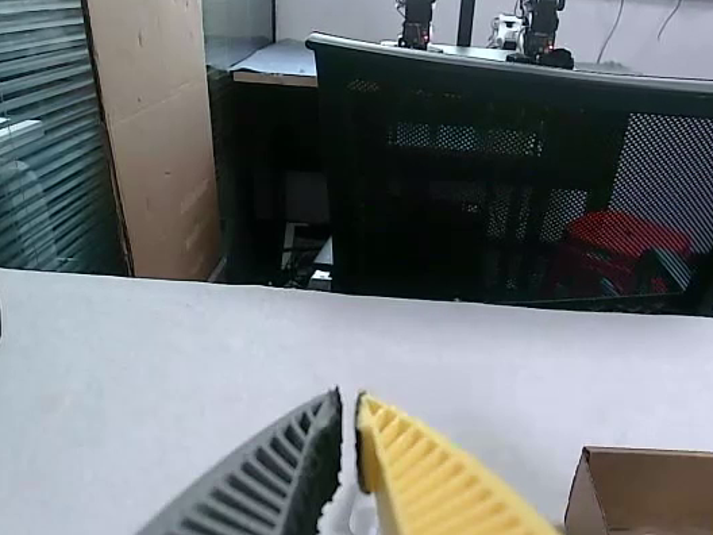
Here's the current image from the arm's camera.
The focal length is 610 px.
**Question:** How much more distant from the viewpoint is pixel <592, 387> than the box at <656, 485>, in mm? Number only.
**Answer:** 139

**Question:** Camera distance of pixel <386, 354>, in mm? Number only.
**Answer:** 496

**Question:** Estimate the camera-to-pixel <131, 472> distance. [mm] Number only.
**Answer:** 383

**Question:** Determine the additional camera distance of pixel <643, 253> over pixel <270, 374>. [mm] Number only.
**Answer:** 276

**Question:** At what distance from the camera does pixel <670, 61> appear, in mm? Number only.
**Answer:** 2012

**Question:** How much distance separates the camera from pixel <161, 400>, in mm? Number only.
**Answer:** 443

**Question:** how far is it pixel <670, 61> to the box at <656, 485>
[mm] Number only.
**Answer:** 2076

